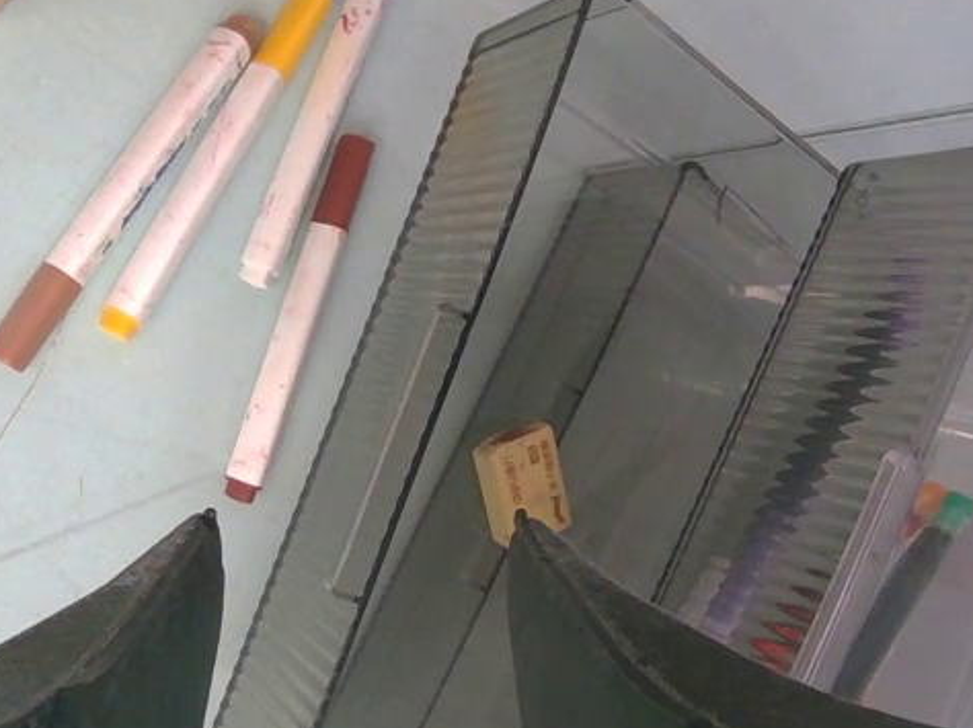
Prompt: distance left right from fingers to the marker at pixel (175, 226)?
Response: Left 5.6 cm

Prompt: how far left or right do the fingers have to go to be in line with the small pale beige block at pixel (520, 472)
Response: Right 4.4 cm

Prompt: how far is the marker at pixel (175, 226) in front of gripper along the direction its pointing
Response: Roughly 12.8 cm

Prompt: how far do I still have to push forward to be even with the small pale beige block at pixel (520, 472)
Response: Roughly 7.0 cm

